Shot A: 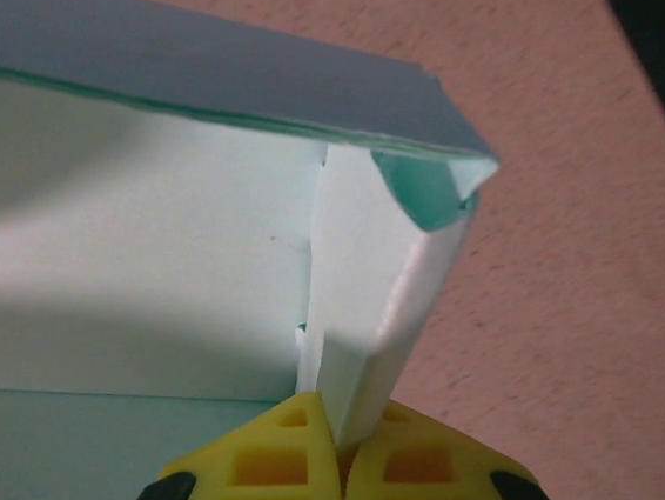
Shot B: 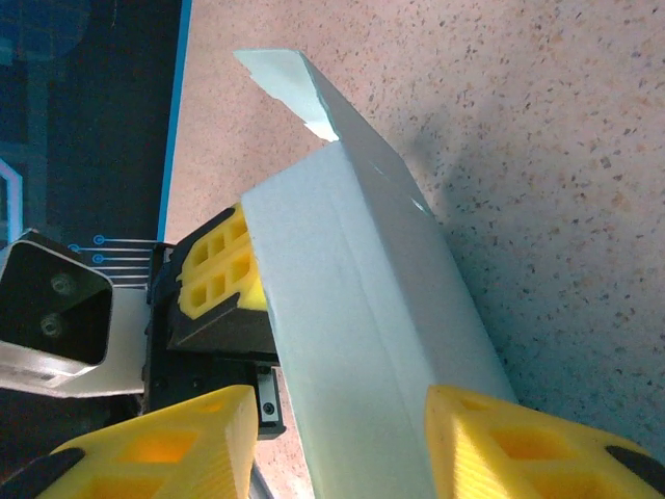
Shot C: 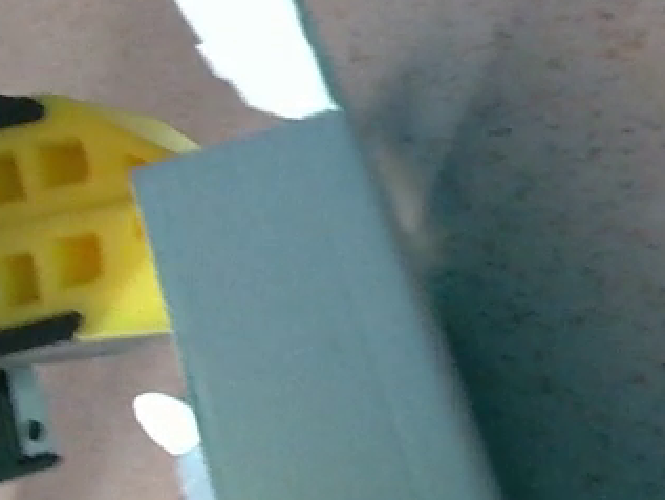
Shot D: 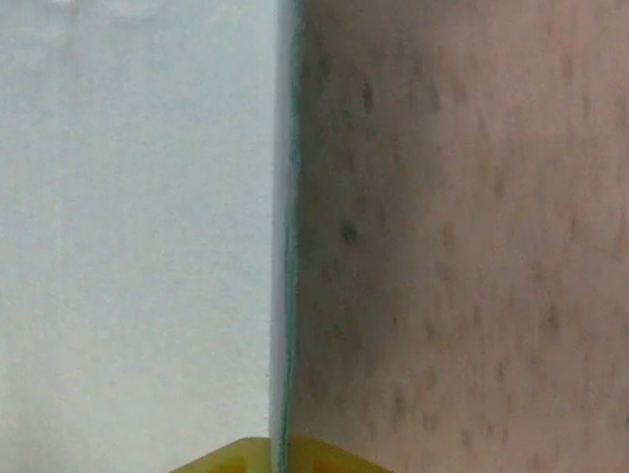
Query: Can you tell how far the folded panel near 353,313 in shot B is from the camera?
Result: 11.0 cm
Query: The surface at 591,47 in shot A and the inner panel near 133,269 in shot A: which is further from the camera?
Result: the surface at 591,47 in shot A
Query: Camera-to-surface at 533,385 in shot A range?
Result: 32.8 cm
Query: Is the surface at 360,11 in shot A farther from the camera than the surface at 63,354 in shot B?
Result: yep
